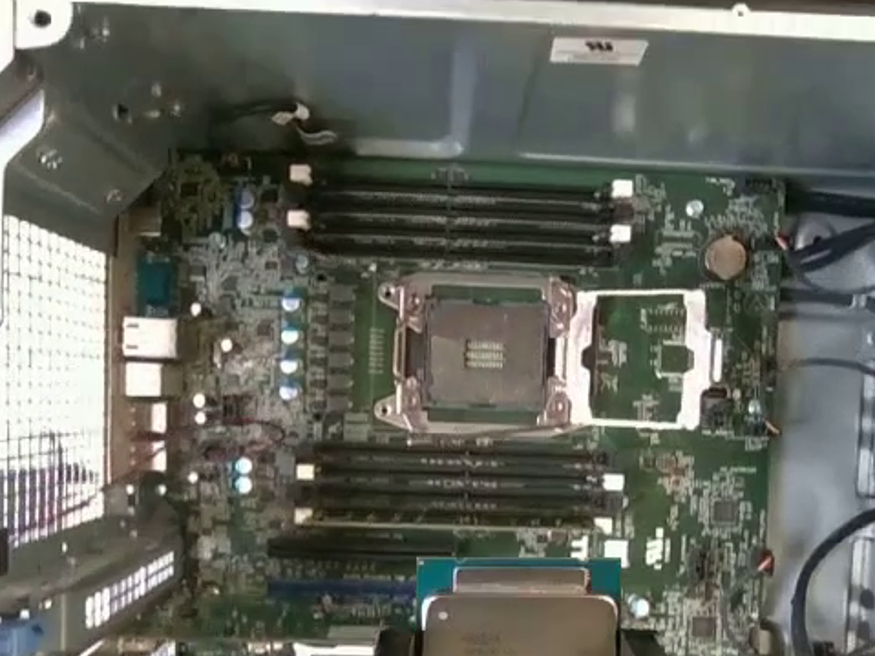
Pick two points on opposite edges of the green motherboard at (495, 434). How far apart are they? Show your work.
Real span ≈ 28.1 cm
Opposite edges: (187, 427), (768, 442)
Span in pixels = √((768 - 187)² + (442 - 427)²) = 581 px
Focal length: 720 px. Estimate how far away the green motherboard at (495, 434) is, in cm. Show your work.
Depth = focal length × real span / span in pixels = 720 × 28.1 / 581 = 34.8 cm
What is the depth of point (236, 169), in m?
0.34
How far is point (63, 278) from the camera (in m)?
0.27
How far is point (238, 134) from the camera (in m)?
0.32
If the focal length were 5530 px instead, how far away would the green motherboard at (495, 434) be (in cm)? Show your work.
Depth = focal length × real span / span in pixels = 5530 × 28.1 / 581 = 267.5 cm
